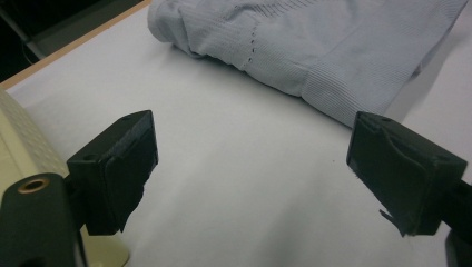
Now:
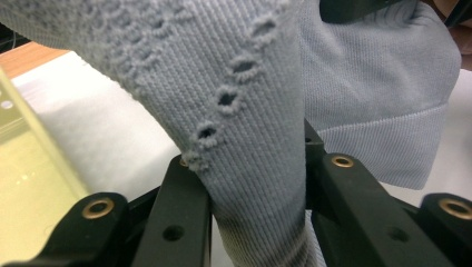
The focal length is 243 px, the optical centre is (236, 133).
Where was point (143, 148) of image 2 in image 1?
[108, 114]
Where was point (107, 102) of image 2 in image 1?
[83, 87]
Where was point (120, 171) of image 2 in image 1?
[85, 136]
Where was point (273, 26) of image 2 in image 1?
out of view
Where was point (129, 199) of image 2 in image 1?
hidden
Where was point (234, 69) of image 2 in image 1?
out of view
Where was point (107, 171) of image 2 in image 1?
[73, 138]
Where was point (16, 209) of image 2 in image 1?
out of view
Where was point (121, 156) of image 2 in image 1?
[88, 124]
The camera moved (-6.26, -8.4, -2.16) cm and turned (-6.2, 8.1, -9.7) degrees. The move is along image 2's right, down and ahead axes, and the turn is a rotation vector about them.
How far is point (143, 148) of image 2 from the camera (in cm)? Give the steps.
Same point in image 1: (108, 114)
Lens distortion: small
Without the rotation = (108, 114) rotated by (6.2, -8.1, 9.7) degrees = (65, 57)
Disparity in y = 57 - 148 = -91 px
Pixels from centre = 57 - 133 = -76 px
Depth = (focal length * move down - pixels from centre * move ahead) / disparity = (243 * (-8.4) - (-76) * (-2.16)) / (-91) = (-2041.2 - 164.16) / (-91) = -2205.36 / (-91) = 24.2 cm
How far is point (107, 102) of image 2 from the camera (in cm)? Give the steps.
Same point in image 1: (83, 87)
Lens distortion: small
Without the rotation = (83, 87) rotated by (6.2, -8.1, 9.7) degrees = (38, 20)
Disparity in y = 20 - 102 = -82 px
Pixels from centre = 20 - 133 = -113 px
Depth = (focal length * move down - pixels from centre * move ahead) / disparity = (243 * (-8.4) - (-113) * (-2.16)) / (-82) = (-2041.2 - 244.08) / (-82) = -2285.28 / (-82) = 27.9 cm
